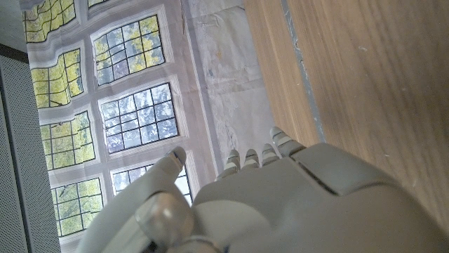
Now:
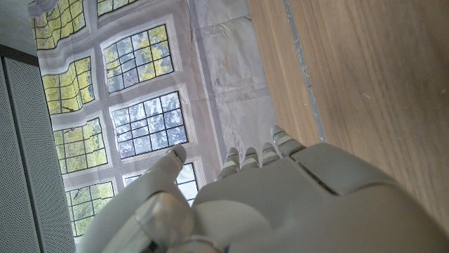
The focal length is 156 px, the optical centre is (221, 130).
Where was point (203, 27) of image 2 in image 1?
[196, 17]
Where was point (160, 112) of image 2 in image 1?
[150, 105]
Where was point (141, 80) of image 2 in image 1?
[131, 72]
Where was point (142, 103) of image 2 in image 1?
[132, 95]
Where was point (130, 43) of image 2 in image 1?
[120, 34]
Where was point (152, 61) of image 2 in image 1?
[143, 52]
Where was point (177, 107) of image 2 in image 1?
[168, 99]
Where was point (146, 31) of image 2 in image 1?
[137, 22]
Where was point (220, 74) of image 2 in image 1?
[213, 65]
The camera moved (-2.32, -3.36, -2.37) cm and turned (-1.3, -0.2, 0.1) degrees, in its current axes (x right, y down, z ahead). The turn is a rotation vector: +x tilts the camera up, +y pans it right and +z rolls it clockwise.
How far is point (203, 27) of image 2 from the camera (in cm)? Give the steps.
Same point in image 1: (196, 17)
Lens distortion: small, but non-square pixels can throw off triangulation
Depth by eye: about 55.2 cm
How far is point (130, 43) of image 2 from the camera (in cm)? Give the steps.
Same point in image 1: (120, 34)
Lens distortion: small, but non-square pixels can throw off triangulation
Depth by eye: about 58.6 cm
